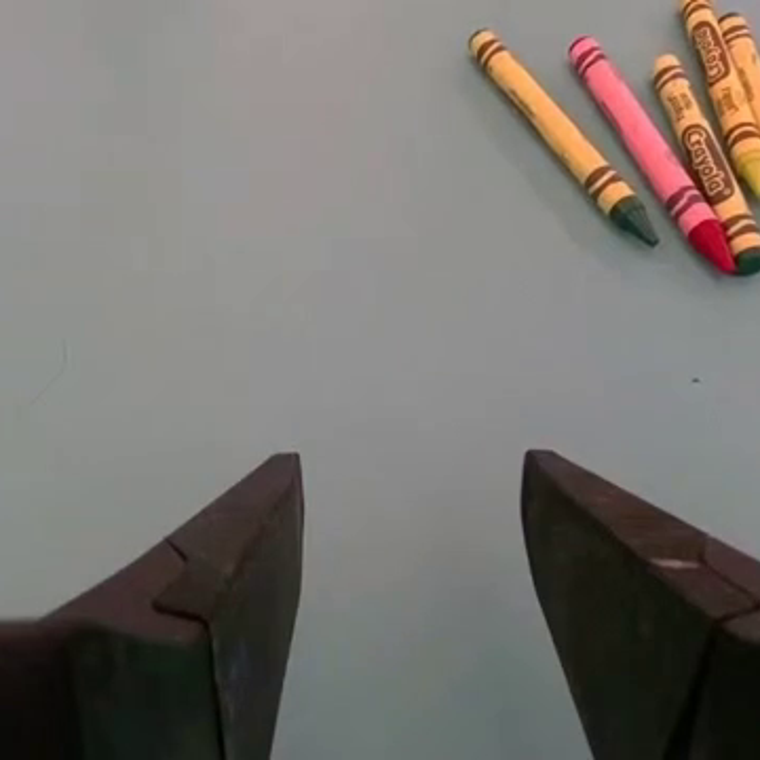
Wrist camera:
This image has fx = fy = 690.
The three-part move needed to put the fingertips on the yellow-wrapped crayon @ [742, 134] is 10 centimetres right, 5 centimetres up and 11 centimetres forward.
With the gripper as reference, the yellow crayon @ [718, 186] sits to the right.
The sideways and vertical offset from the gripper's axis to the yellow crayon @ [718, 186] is 9 centimetres right and 4 centimetres up.
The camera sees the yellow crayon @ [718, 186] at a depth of 18 centimetres.
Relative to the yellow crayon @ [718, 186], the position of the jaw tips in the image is lower.
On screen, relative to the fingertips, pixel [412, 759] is lower.
